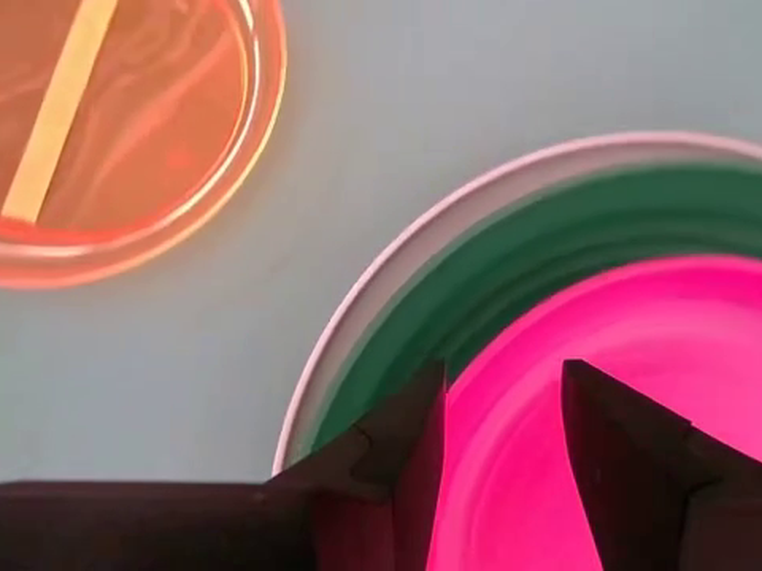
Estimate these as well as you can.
Q1. Give me the side offset to the pink small plate at (746, 343), measured from the fingertips. Report lengths in millimetres.
A1. Right: 81 millimeters

Q2. Find the left/right offset of the dark green plate at (624, 216) relative to the tips of the gripper. Report lengths in millimetres.
A2. Right: 42 millimeters

Q3. How far should the end effector advance along its axis to be level with the dark green plate at (624, 216)? Report lengths in millimetres.
A3. 60 millimeters

Q4. vertical offset, wrist-cam image, gripper line to the dark green plate at (624, 216)
Report lengths in millimetres.
A4. Up: 23 millimeters

